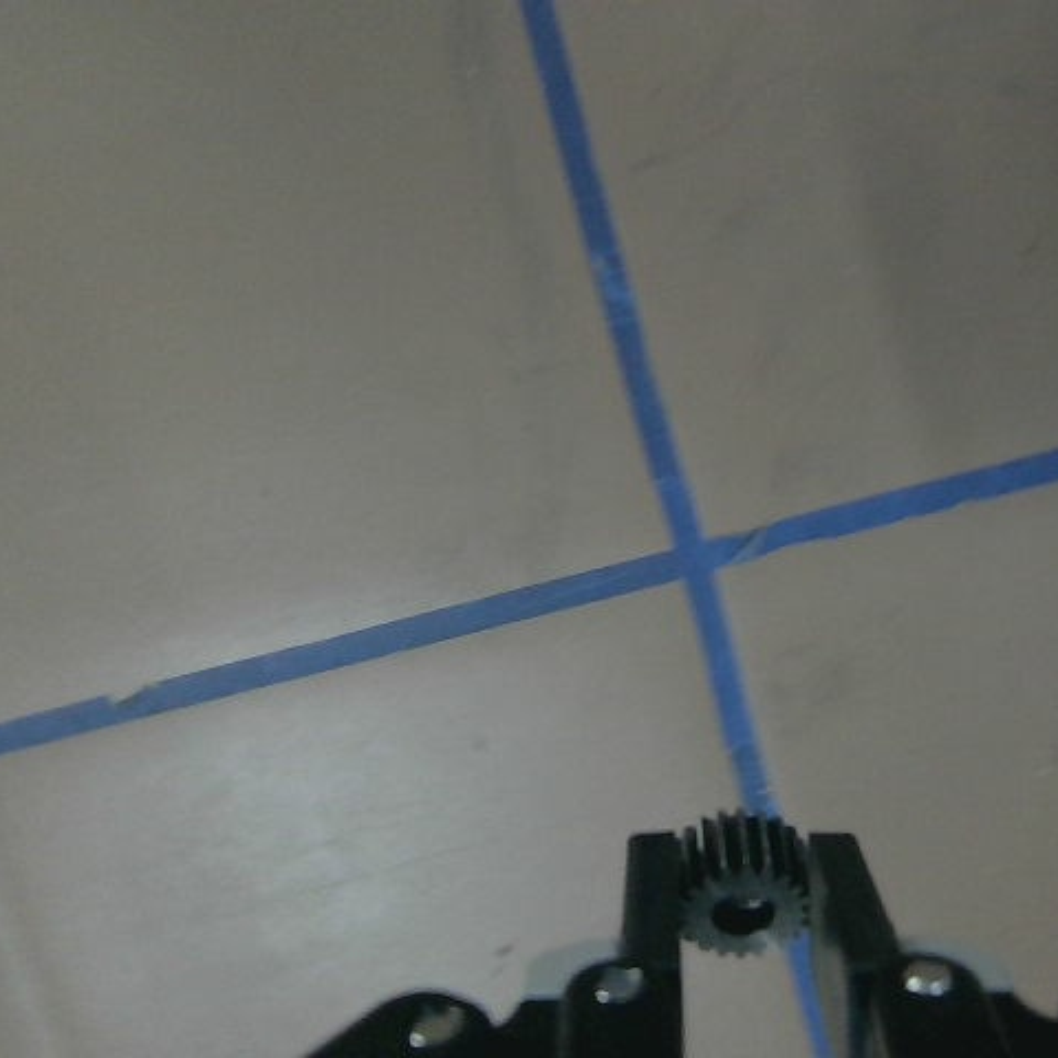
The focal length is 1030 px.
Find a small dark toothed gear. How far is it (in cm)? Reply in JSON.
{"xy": [741, 860], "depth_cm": 15.4}
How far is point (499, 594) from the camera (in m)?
0.32
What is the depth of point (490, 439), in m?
0.31
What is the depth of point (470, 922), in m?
0.33
